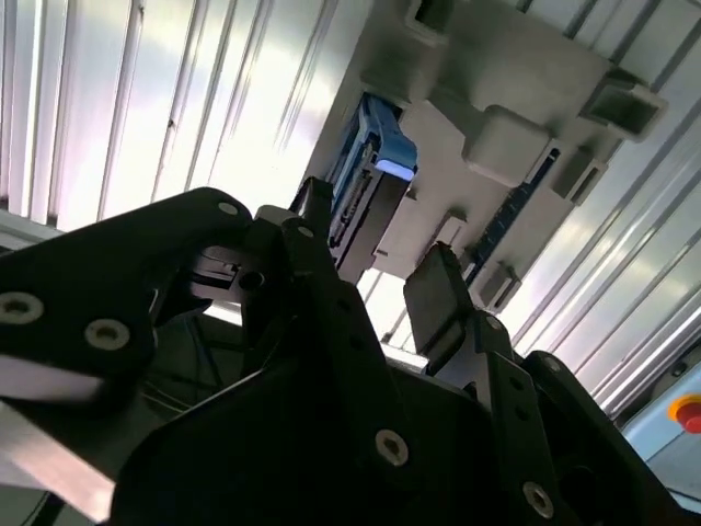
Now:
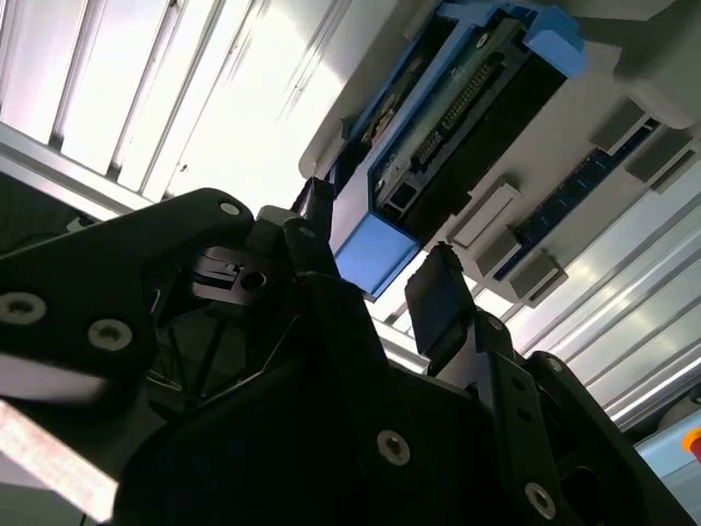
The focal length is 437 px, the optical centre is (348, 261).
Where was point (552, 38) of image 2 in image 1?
[388, 162]
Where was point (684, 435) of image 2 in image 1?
[668, 406]
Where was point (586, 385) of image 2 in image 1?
[574, 372]
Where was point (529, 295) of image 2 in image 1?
[493, 302]
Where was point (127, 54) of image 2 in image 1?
[142, 166]
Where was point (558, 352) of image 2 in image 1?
[539, 347]
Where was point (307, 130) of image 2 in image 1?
[286, 199]
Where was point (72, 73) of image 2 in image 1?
[104, 186]
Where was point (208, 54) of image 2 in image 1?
[201, 156]
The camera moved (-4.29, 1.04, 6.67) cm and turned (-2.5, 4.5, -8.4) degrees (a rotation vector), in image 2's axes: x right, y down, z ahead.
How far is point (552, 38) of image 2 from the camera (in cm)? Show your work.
Match in image 1: (388, 162)
Lens distortion: small
Without the rotation = (388, 162) rotated by (2.5, -4.5, 8.4) degrees = (369, 147)
Disparity in x = 369 - 552 = -183 px
Pixels from centre = 369 - 348 = 21 px
Depth = (focal length × move right - pixels from centre × move ahead) / disparity = (437 × (-4.29) - 21 × 6.67) / (-183) = (-1874.73 - 140.07) / (-183) = -2014.8 / (-183) = 11.0 cm
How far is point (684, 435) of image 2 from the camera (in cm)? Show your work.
Match in image 1: (668, 406)
Lens distortion: small
Without the rotation = (668, 406) rotated by (2.5, -4.5, 8.4) degrees = (593, 418)
Disparity in x = 593 - 684 = -91 px
Pixels from centre = 593 - 348 = 245 px
Depth = (focal length × move right - pixels from centre × move ahead) / disparity = (437 × (-4.29) - 245 × 6.67) / (-91) = (-1874.73 - 1634.15) / (-91) = -3508.88 / (-91) = 38.6 cm
